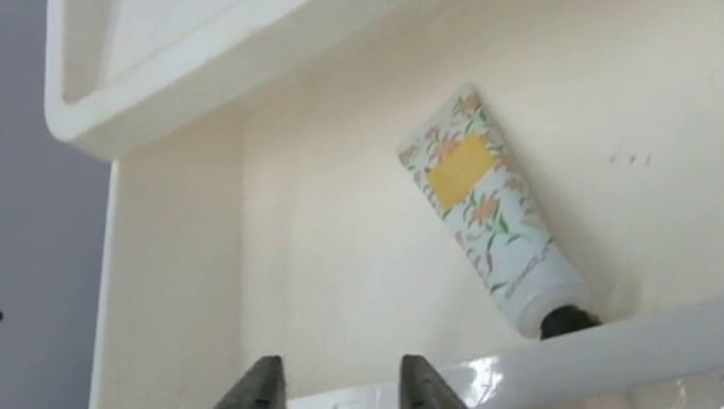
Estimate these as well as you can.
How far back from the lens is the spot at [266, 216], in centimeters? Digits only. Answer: 33.5
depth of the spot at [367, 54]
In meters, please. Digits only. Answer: 0.324
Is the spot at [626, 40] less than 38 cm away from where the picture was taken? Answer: Yes.
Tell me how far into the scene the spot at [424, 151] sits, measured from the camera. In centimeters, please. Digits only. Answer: 27.8
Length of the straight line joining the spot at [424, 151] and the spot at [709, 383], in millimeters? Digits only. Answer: 149
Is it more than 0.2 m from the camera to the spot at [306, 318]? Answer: Yes.
